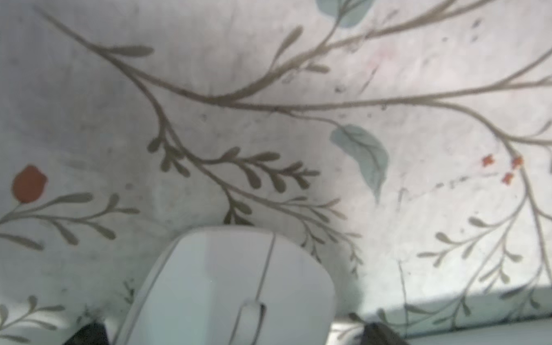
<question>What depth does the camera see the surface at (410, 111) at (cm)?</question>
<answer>I'd estimate 8.1 centimeters.</answer>
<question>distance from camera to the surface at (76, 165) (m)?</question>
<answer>0.064 meters, roughly.</answer>
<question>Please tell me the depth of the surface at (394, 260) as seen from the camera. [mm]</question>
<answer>Estimated at 99 millimeters.</answer>
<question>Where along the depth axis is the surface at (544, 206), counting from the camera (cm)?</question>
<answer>Close to 10.4 centimeters.</answer>
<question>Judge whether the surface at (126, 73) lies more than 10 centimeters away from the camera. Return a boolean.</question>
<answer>False</answer>
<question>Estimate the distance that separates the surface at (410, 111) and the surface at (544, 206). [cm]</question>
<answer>I'd say 6.1 centimeters.</answer>
